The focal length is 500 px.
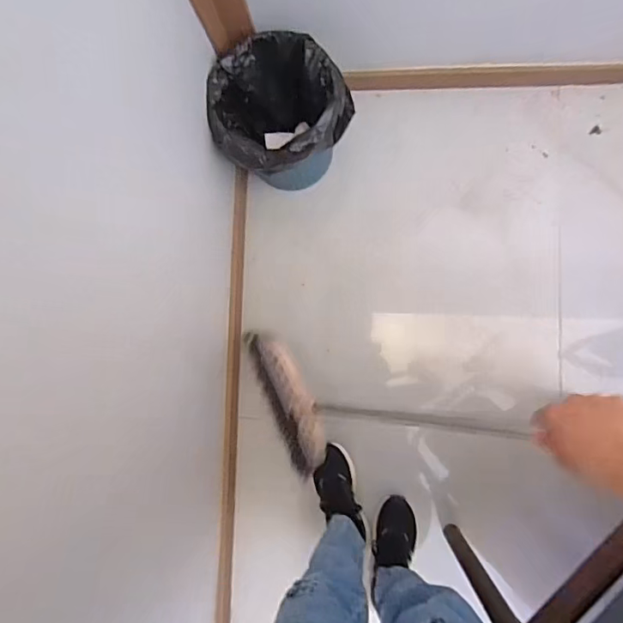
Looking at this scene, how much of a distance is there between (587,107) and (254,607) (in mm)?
1318

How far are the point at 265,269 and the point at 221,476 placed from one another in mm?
465

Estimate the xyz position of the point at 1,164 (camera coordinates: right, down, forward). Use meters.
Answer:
(-0.304, -0.144, 0.488)

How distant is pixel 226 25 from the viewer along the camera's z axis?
3.058 ft

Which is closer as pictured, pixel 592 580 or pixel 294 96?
pixel 592 580

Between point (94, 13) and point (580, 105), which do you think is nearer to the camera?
point (94, 13)

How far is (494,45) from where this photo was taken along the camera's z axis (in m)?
0.964

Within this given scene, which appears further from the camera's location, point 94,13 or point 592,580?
point 592,580

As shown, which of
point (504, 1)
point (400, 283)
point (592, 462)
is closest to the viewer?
point (592, 462)

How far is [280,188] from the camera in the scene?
114.7 cm

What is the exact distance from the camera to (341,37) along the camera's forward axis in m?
1.073

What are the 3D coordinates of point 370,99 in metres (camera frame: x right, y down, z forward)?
(0.137, -0.495, 1.159)

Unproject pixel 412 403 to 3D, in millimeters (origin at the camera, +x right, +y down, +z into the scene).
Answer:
(226, 207, 1117)

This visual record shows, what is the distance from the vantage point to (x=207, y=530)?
1017 mm

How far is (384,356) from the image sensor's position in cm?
112.1

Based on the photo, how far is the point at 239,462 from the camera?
114.7 cm

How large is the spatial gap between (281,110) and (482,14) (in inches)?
17.07

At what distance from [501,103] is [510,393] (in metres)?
0.648

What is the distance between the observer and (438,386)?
110.8 cm

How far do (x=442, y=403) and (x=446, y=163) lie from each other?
554 millimetres

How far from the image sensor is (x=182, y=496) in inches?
36.72

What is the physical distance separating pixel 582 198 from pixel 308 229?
73.6 cm

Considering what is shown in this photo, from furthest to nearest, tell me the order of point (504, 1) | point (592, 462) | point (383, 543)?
point (383, 543) → point (504, 1) → point (592, 462)
